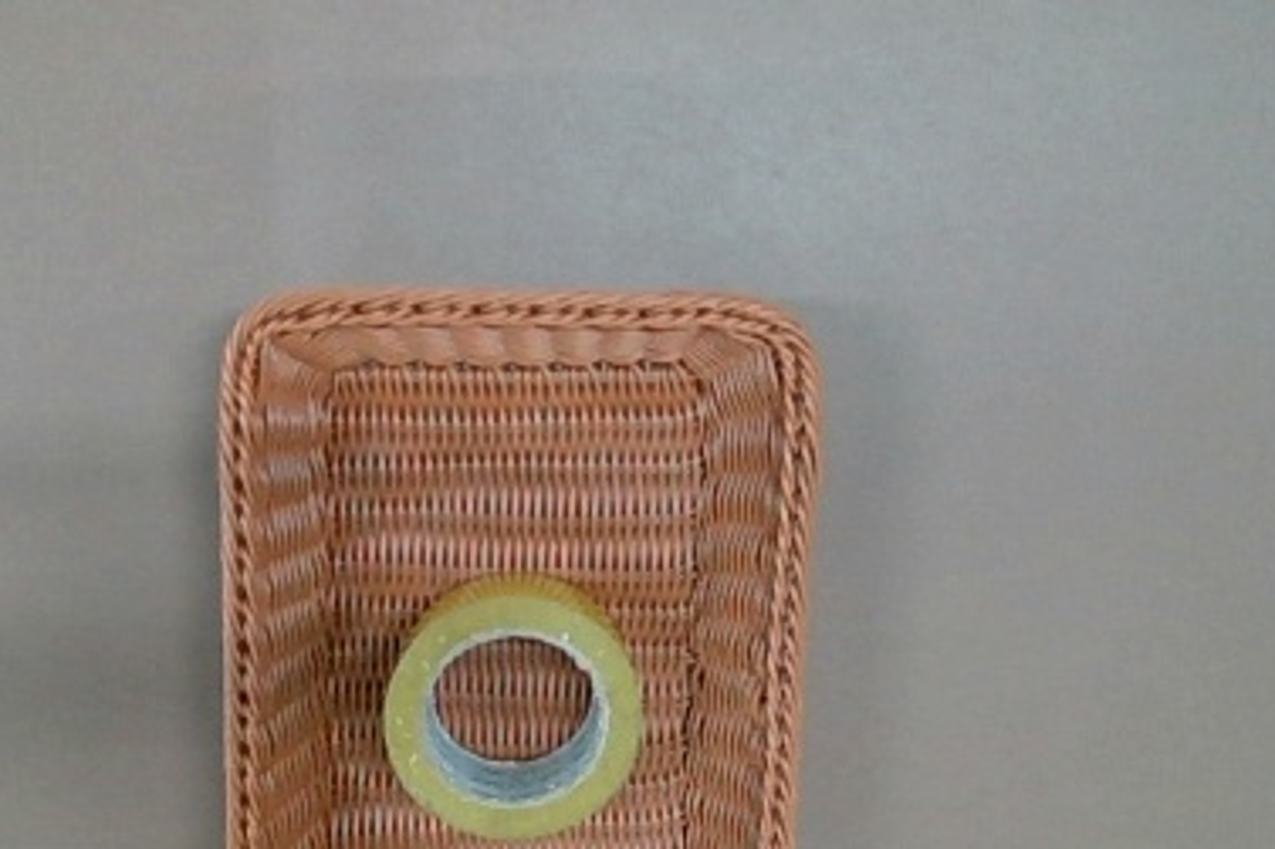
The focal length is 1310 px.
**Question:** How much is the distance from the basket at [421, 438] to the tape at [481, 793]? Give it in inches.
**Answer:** Around 6.3 inches.

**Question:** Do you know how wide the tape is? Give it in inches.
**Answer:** Around 4.3 inches.

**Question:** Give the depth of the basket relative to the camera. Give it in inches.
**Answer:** Around 23.4 inches.

